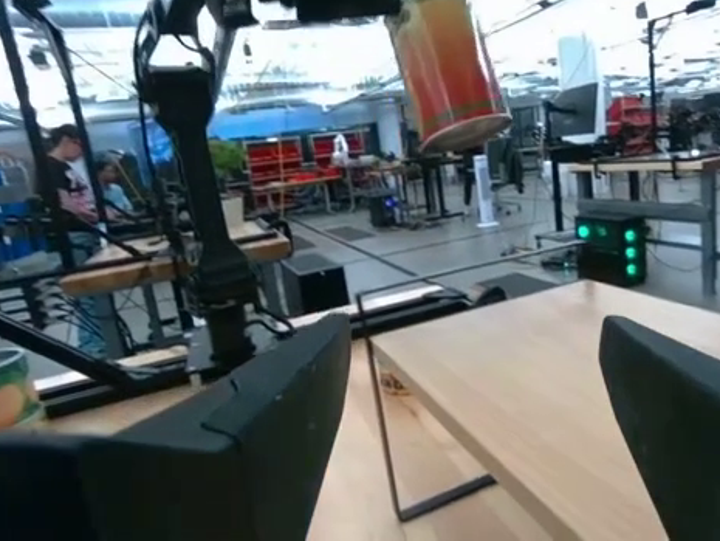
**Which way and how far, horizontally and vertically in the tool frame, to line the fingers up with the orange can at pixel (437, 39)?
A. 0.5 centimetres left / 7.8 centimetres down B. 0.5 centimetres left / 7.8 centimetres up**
B.

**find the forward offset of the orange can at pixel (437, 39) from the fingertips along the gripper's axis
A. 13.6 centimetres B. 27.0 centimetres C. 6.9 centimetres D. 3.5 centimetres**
B.

